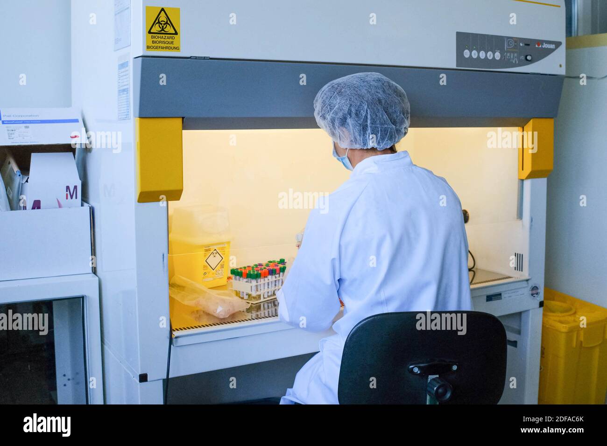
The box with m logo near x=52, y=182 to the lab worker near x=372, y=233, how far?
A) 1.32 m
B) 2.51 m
A)
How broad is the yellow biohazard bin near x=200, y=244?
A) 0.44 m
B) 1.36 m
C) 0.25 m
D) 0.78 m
C)
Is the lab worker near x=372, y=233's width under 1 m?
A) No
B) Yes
B)
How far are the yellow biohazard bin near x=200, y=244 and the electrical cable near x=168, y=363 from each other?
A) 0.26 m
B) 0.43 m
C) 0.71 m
C)
